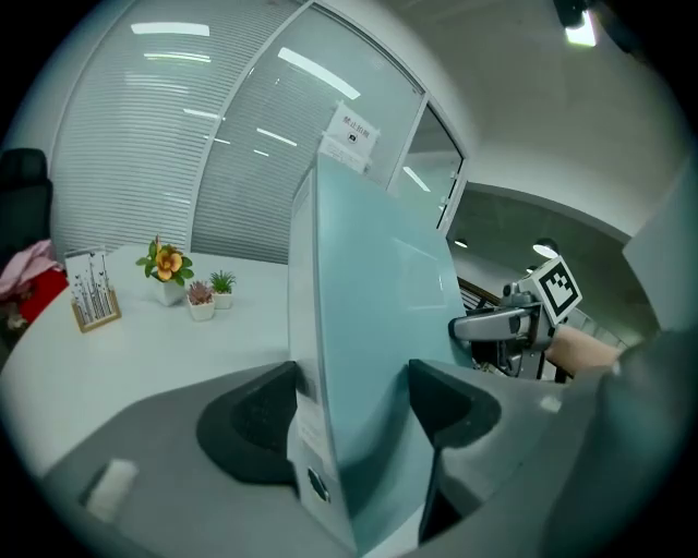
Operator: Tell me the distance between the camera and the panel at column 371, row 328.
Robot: 8.4 centimeters
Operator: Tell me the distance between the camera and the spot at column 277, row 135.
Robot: 60.8 centimeters
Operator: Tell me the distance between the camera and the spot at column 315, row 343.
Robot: 6.8 centimeters
